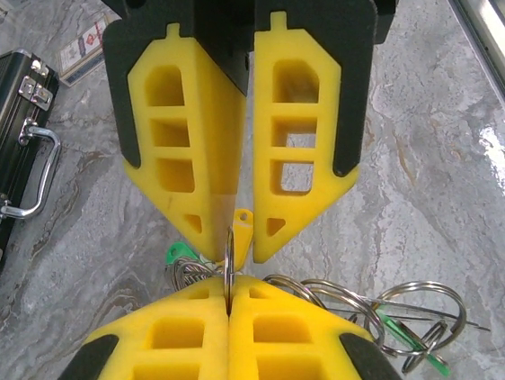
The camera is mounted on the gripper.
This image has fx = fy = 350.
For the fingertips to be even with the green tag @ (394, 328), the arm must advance 6.4 cm.
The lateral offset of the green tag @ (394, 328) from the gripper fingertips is 9.1 cm right.
